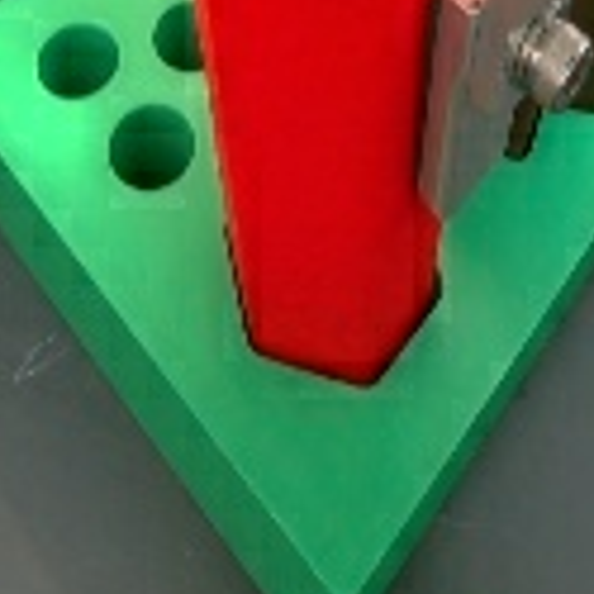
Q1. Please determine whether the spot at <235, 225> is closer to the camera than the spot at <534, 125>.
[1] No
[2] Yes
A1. 2

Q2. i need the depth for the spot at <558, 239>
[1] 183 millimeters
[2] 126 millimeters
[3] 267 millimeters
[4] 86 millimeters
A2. 1

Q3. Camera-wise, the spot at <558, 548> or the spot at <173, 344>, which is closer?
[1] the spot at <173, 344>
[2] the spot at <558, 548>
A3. 1

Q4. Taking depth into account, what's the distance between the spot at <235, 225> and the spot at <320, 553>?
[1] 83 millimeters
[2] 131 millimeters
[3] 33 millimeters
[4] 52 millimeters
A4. 4

